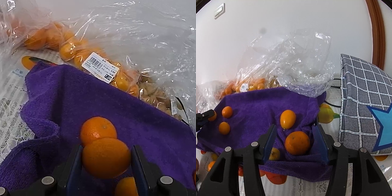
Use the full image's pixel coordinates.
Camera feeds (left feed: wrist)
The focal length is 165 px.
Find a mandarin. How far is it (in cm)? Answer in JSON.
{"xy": [97, 128], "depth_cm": 16.7}
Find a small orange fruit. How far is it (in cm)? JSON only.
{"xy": [105, 154], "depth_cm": 10.8}
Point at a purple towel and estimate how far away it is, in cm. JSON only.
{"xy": [66, 103], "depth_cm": 19.2}
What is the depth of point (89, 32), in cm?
27.9
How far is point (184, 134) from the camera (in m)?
0.29
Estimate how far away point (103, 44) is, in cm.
29.2
